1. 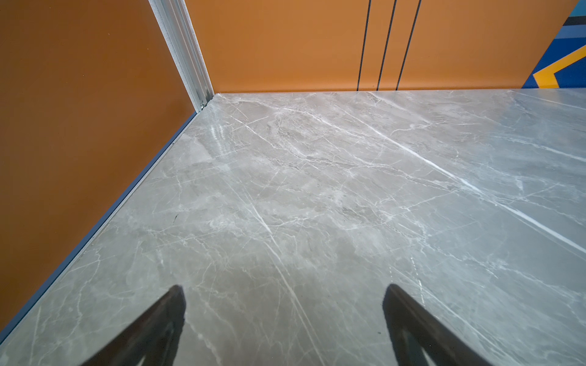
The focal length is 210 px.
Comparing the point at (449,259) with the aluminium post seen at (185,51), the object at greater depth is the aluminium post seen at (185,51).
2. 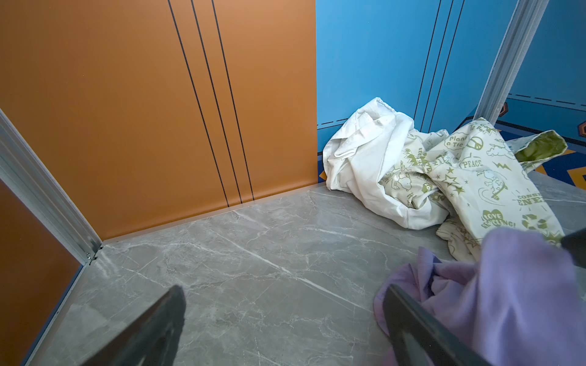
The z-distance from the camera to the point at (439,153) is 44.1 centimeters.
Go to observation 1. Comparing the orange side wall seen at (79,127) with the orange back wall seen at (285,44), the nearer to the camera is the orange side wall.
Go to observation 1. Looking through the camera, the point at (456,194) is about 20.8 centimeters away.
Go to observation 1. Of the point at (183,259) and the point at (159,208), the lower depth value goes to the point at (183,259).
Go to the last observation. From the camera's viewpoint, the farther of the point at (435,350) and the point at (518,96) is the point at (518,96).
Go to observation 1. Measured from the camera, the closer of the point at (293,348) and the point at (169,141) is the point at (293,348).
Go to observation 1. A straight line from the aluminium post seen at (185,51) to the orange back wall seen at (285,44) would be 19.8 centimeters long.
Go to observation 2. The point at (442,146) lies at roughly 46.5 centimeters from the camera.
